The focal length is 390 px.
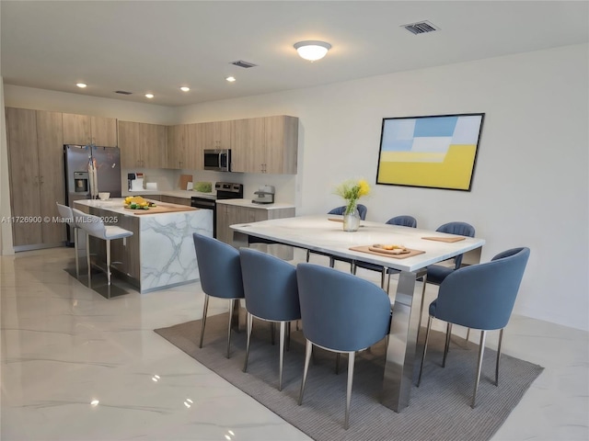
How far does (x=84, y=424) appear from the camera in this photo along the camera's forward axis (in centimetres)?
211

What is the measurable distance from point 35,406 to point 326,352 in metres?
1.93

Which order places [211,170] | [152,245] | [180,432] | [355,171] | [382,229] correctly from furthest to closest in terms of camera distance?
[211,170], [355,171], [152,245], [382,229], [180,432]

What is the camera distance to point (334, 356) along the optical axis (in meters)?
2.96

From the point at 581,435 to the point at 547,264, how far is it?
1.94 metres

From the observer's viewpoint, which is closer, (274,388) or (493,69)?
(274,388)

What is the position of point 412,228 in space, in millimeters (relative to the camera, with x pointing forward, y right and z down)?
(3580, 1097, 73)

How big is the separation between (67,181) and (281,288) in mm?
5192

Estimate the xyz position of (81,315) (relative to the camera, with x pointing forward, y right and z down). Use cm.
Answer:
(357, -197, 88)

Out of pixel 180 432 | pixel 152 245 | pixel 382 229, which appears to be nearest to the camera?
pixel 180 432

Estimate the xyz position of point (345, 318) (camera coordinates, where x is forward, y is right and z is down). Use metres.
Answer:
(2.09, 0.28, 0.53)

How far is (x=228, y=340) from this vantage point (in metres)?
2.87

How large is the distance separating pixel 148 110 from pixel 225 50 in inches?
176

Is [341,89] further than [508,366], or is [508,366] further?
[341,89]

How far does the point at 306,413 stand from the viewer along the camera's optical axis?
225cm

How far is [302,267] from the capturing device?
215 centimetres

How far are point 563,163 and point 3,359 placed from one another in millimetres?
4875

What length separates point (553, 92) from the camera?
3568 millimetres

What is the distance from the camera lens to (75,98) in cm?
662

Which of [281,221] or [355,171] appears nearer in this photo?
[281,221]

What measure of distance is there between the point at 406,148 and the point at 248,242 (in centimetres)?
239

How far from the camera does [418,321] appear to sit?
2.36 meters

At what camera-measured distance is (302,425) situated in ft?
7.03
